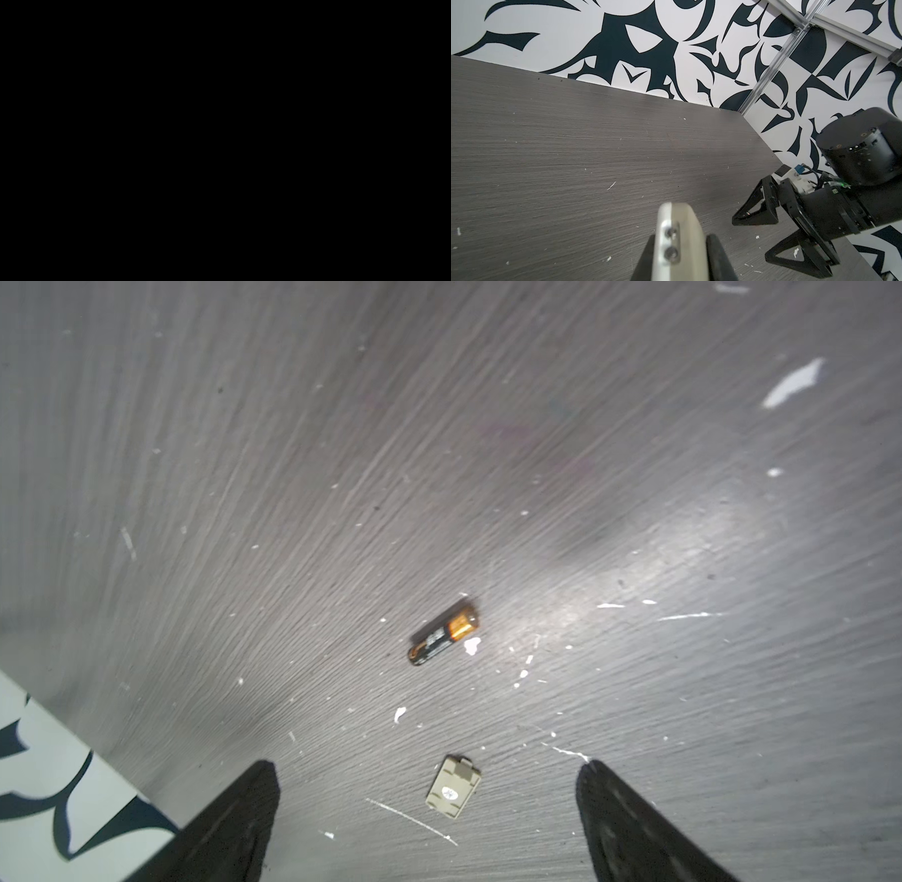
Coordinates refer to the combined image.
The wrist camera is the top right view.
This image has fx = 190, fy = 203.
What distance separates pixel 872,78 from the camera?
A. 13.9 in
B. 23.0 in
B.
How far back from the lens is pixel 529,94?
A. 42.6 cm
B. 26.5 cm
A.
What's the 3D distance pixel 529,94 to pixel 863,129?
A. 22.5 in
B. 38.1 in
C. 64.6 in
A.
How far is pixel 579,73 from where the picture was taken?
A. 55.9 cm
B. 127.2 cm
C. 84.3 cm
A.
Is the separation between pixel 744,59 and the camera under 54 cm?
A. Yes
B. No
B.
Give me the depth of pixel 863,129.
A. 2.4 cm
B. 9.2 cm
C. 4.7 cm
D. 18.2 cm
D.
